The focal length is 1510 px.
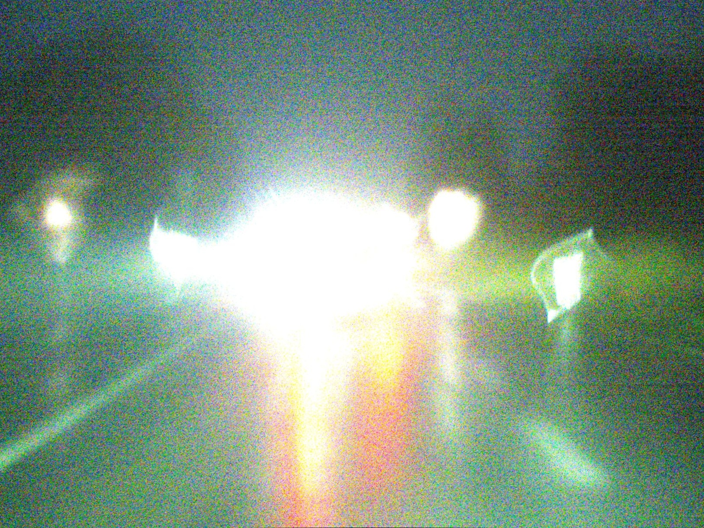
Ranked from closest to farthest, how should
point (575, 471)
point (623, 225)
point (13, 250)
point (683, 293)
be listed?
point (575, 471), point (683, 293), point (623, 225), point (13, 250)

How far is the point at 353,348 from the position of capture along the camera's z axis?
79.7ft

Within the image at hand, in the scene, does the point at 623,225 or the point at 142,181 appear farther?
the point at 142,181

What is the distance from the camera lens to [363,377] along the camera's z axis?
2426 centimetres

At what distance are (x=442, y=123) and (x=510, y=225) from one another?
4395mm

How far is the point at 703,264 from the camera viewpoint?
126 ft

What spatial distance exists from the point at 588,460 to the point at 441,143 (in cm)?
4446

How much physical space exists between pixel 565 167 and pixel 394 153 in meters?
6.15

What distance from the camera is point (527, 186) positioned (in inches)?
2145

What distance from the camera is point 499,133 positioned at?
54.2 metres

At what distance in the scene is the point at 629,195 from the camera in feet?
148

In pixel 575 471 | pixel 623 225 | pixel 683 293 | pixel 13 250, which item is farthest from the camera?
pixel 13 250

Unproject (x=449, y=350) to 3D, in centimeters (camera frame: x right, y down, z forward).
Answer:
(352, 308, 5439)

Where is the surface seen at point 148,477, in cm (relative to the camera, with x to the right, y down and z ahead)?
(-131, 136, 973)

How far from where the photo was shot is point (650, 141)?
4488 cm

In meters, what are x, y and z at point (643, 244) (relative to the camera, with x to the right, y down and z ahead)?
(8.64, -0.56, 44.72)

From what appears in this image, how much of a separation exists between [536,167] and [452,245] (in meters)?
4.10

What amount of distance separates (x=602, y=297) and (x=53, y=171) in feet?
84.5

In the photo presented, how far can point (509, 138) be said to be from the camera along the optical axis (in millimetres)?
54161

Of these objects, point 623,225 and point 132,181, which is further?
point 132,181

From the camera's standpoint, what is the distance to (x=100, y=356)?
2151 inches

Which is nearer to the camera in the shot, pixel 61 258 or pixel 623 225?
pixel 623 225

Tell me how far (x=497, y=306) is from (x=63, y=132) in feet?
55.1
